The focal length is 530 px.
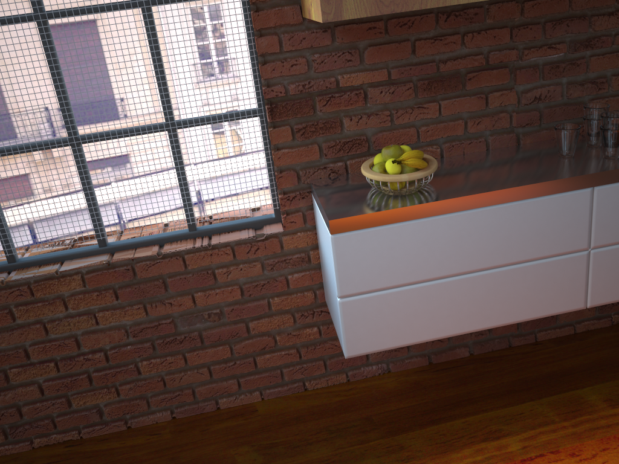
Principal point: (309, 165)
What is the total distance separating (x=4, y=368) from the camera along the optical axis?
1.86 meters

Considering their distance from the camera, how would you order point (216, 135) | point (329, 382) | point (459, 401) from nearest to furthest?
point (459, 401) < point (329, 382) < point (216, 135)

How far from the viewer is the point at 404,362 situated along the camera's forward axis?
211 centimetres

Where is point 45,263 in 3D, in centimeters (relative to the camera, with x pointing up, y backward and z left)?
(-34, -184, 91)

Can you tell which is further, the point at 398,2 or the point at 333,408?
the point at 333,408

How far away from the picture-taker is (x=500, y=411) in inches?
73.8

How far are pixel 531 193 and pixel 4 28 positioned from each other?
463cm

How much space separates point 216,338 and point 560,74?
5.05 ft

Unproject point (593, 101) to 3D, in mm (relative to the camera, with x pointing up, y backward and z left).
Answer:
(227, -1888, -1007)

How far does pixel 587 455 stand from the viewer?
167cm

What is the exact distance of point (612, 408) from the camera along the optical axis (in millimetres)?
1829

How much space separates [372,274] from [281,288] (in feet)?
1.55

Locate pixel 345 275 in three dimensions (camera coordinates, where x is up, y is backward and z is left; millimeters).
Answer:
(-322, -1557, -105)

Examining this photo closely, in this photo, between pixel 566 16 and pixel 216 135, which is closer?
pixel 566 16

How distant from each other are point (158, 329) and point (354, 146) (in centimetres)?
95

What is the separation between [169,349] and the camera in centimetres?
193

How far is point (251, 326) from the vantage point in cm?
195

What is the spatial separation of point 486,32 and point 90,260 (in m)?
1.54

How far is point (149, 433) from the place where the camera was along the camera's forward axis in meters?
1.97

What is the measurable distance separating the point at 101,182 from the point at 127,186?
0.82 ft

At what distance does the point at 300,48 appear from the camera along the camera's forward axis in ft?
5.48

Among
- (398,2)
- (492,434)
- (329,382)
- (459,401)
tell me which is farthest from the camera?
(329,382)
